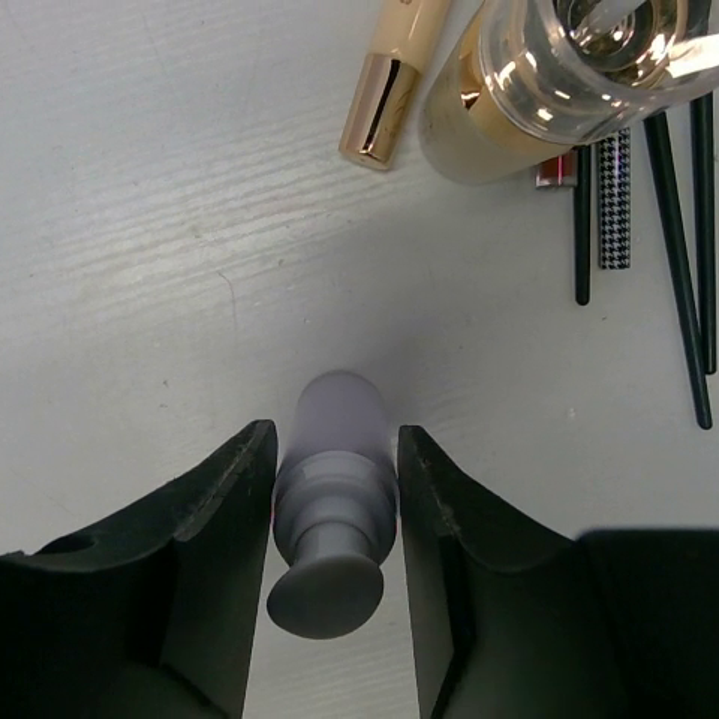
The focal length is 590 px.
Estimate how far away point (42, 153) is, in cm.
18.5
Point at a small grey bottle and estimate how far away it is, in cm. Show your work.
Pixel: (333, 502)
Edge pixels: (272, 501), (396, 508)
Span in the image = √((396 − 272)² + (508 − 501)²) = 124 px
Actual span ≈ 2.6 cm
Distance from the camera = focal length × actual span ÷ span in the image = 590 × 2.6 ÷ 124 = 12.4 cm
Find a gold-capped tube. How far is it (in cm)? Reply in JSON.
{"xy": [381, 113], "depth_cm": 17.4}
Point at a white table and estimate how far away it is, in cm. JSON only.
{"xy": [111, 226], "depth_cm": 19.0}
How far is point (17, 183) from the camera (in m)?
0.186
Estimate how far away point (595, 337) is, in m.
0.202
